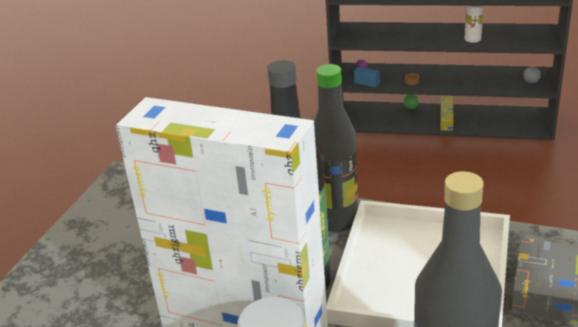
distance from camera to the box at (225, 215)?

Looks like 0.770 m.

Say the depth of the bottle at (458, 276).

0.660 m from the camera.

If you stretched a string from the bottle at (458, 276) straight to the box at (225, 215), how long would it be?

About 0.237 m apart.

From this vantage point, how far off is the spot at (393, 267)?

0.998 m from the camera.

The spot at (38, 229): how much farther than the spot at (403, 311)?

About 1.563 m.

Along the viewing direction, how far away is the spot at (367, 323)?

About 0.912 m.

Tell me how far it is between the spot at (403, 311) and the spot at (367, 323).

I'd say 0.049 m.

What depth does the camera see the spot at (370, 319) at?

0.908 m.

